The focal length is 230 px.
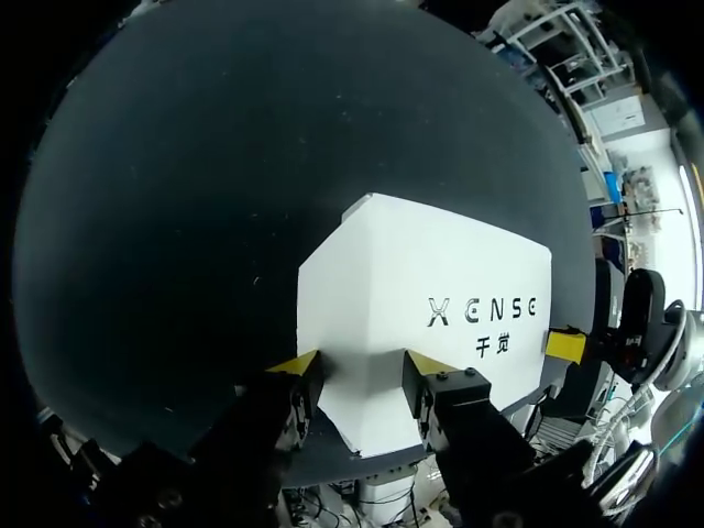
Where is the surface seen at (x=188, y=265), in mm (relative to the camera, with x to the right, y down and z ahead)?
(-104, -4, 111)

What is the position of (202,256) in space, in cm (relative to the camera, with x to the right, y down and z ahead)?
(-9.5, -0.9, 11.4)

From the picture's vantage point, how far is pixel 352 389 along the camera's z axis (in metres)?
0.111

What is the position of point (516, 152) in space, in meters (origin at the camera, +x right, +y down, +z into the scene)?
(0.210, -0.163, 0.233)

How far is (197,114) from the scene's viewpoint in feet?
0.356

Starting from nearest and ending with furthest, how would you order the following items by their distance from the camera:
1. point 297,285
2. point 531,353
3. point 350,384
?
1. point 350,384
2. point 297,285
3. point 531,353

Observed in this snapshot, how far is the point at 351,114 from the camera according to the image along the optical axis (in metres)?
0.151

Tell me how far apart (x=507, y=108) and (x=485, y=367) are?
373 mm

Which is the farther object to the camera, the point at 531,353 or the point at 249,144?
the point at 531,353

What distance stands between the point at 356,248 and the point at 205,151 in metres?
0.124

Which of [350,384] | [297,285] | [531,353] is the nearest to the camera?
[350,384]

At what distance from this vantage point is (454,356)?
0.128 m

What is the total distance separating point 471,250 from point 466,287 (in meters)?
0.024

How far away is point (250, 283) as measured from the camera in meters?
0.125

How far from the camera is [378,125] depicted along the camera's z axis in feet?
0.521

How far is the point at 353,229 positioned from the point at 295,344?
0.077 m

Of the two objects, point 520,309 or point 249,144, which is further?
point 520,309

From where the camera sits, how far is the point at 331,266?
4.60 inches

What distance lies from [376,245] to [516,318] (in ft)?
0.422

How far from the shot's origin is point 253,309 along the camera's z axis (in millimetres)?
125

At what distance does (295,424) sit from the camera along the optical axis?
67 millimetres

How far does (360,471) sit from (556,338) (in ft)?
0.703
